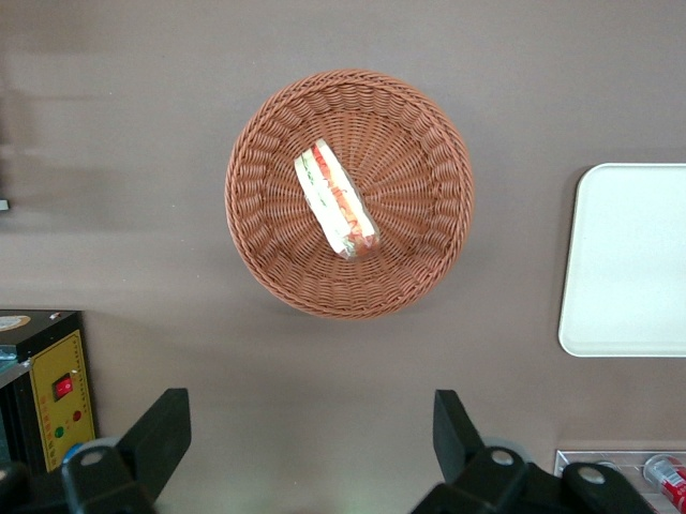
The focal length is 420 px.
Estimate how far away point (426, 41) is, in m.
0.498
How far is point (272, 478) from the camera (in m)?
0.646
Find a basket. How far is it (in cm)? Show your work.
Pixel: (429, 129)
Endpoints: (224, 194), (474, 194)
Size in pixels = 474 − 224 = 250 px
True size ≈ 29.3 cm
Distance from the camera = focal length × true size ÷ size in pixels = 420 × 29.3 ÷ 250 = 49.2 cm
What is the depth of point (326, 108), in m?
0.502
